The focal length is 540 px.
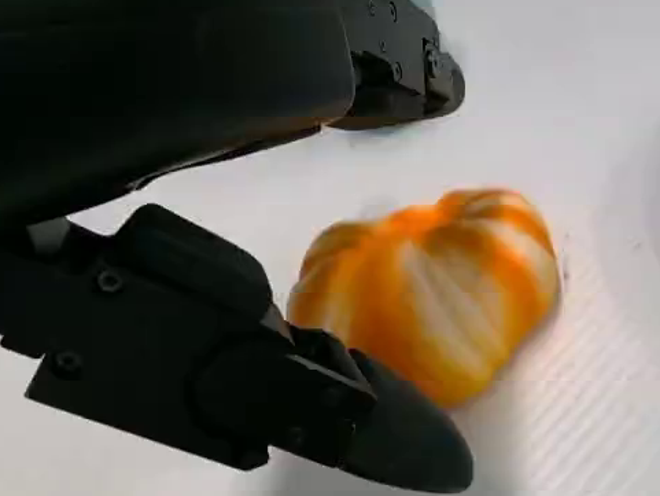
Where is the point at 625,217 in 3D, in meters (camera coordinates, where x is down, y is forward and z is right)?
(-0.011, 0.187, 0.105)

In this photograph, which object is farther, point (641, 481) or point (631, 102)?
point (631, 102)

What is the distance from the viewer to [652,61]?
23.2 cm

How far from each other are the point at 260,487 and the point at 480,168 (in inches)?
6.24

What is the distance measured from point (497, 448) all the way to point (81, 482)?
17.5cm

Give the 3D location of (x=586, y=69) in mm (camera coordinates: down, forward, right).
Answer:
(-85, 248, 121)

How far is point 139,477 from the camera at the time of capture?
0.22 meters

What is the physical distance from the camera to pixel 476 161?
24.3 cm

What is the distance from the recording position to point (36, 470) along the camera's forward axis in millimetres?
249

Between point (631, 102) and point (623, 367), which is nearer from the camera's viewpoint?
point (623, 367)

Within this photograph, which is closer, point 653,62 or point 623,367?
point 623,367

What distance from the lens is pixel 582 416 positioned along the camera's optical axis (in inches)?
6.11

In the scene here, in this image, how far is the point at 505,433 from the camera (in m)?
0.16

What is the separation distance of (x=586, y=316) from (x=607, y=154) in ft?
0.25

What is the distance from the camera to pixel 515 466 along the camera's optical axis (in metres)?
0.16

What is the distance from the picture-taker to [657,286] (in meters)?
0.17

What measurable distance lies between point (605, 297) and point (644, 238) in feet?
0.09

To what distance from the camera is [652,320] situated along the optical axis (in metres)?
0.16

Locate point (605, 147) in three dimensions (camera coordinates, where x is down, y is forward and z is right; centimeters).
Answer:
(-4.1, 21.2, 11.1)

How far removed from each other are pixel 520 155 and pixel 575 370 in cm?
10.4

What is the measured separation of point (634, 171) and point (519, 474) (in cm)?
12.2
